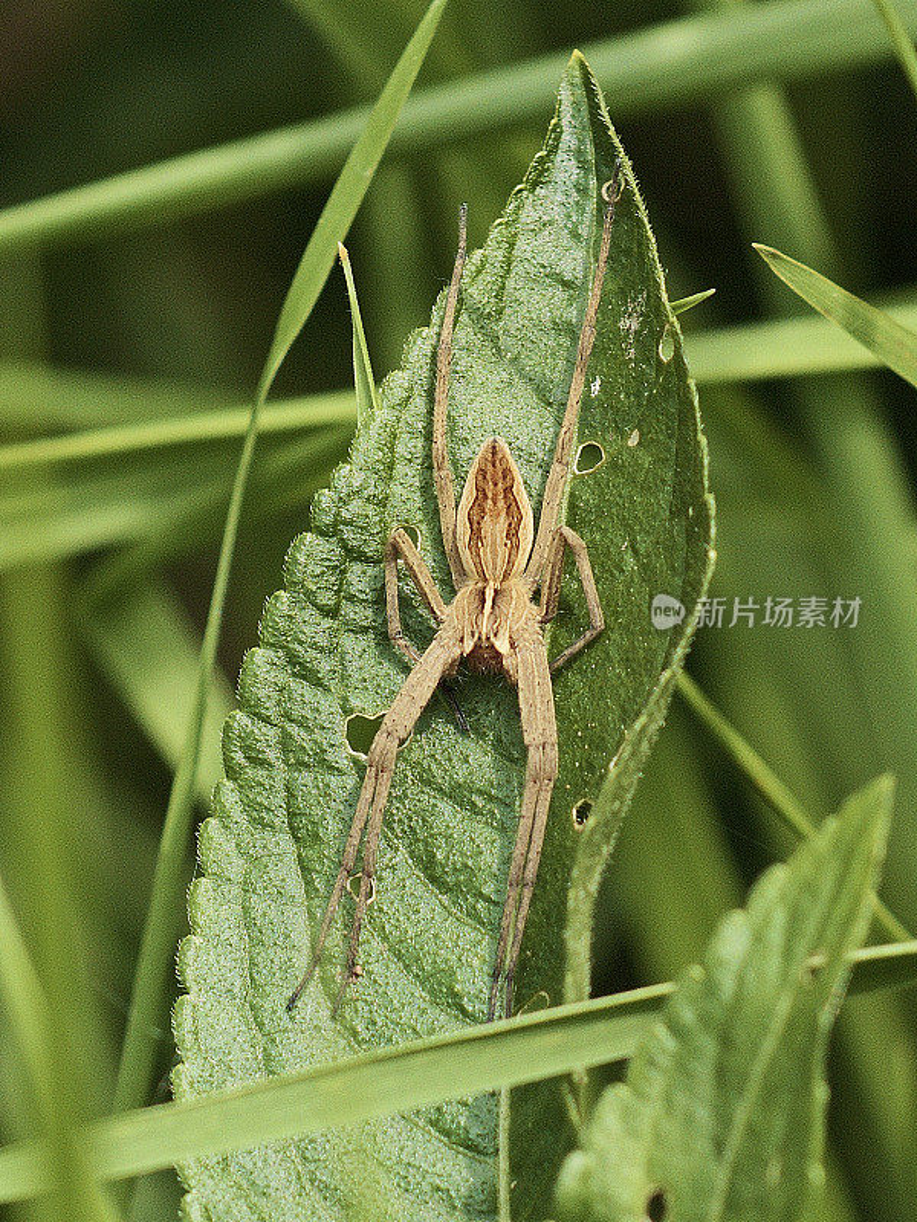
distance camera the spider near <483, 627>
0.094 m.
